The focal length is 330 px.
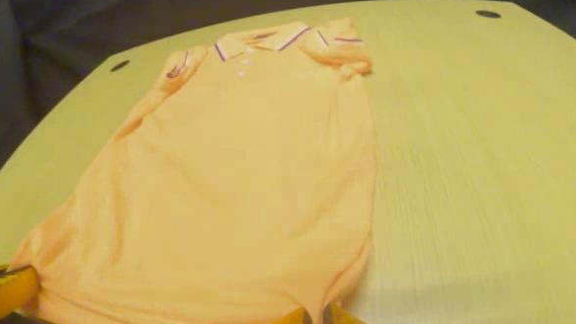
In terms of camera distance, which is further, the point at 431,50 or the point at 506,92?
the point at 431,50

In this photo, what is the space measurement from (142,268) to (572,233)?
32.5cm

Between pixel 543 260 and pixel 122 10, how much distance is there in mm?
1024

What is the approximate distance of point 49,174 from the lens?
37.2 centimetres

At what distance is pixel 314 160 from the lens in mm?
273

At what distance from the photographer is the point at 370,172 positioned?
0.813 ft

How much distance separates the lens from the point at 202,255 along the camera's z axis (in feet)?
0.708

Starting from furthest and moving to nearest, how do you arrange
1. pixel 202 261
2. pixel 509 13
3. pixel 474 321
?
pixel 509 13 → pixel 202 261 → pixel 474 321

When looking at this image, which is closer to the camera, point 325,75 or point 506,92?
point 506,92

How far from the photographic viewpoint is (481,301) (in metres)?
0.145

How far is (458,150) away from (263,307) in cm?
20.9

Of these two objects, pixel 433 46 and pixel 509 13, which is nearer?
pixel 433 46

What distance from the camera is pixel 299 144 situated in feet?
0.960

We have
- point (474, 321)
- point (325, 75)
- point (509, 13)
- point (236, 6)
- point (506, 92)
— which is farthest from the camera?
point (236, 6)

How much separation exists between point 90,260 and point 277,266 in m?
0.165

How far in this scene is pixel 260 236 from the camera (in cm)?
22.0

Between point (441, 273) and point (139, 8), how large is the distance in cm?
92.7

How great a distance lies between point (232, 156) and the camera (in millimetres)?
298

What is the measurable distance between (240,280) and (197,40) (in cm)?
62.9

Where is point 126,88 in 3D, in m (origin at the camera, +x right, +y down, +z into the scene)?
(-0.306, -0.159, 0.531)

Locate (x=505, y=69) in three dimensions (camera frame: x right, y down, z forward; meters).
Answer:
(0.279, -0.142, 0.326)

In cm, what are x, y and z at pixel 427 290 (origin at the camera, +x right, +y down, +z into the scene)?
(8.3, 8.8, 16.3)

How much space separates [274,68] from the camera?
43.2 cm
